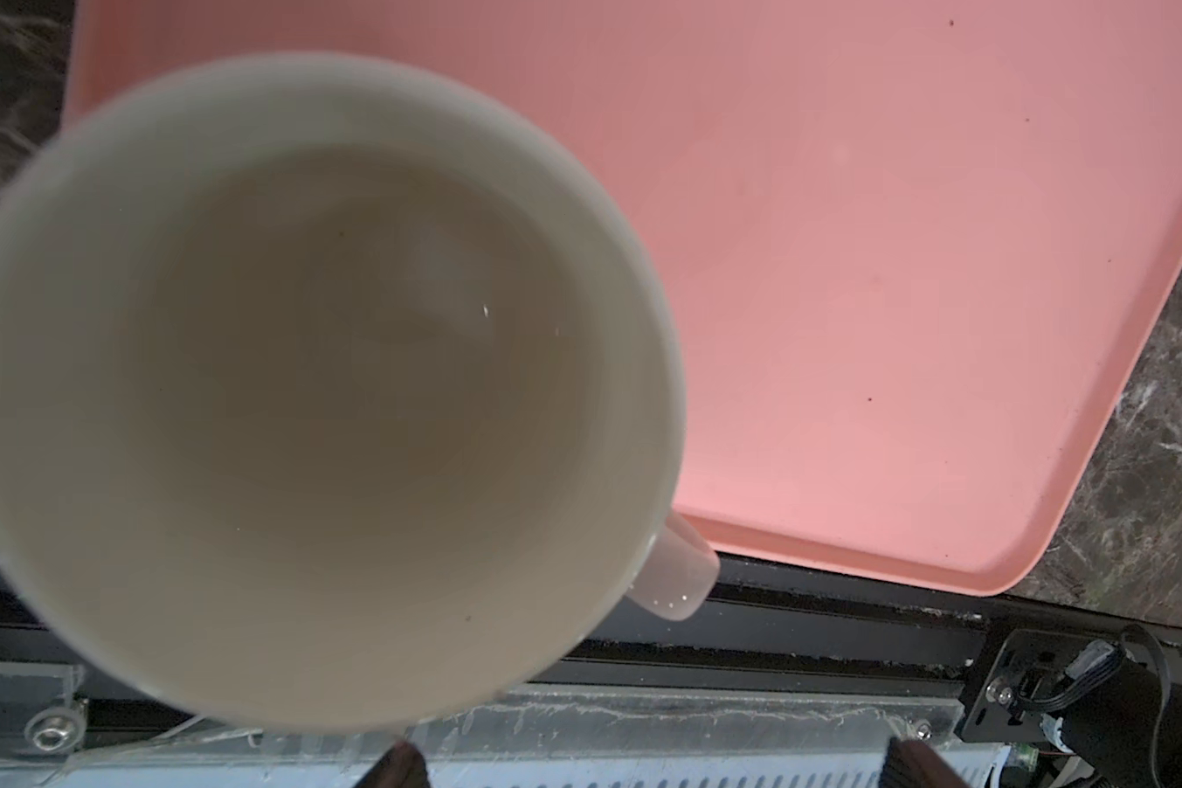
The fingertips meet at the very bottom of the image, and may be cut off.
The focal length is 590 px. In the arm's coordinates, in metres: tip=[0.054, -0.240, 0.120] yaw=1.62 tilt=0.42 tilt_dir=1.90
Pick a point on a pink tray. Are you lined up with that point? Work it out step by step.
Pink tray: pixel (955, 233)
Where the gripper would land: (510, 494)
Error right in the picture ≈ 0.177 m
Error up in the picture ≈ 0.073 m
Picture right, in the arm's axes = (cos(yaw), sin(yaw)) = (cos(1.62), sin(1.62)) = (-0.049, 0.999)
Picture up, in the arm's axes = (-sin(yaw), cos(yaw)) = (-0.999, -0.049)
Move = error right * picture right + error up * picture up = 0.177 * (-0.049, 0.999) + 0.073 * (-0.999, -0.049) = (-0.082, 0.173) m
Target = tip + move = (0.054, -0.240) + (-0.082, 0.173) = (-0.028, -0.067) m
Length of the move = sqrt((-0.082)^2 + 0.173^2) = 0.191 m
Lined up (within 0.02 m)? 0.191 >= 0.02, so no
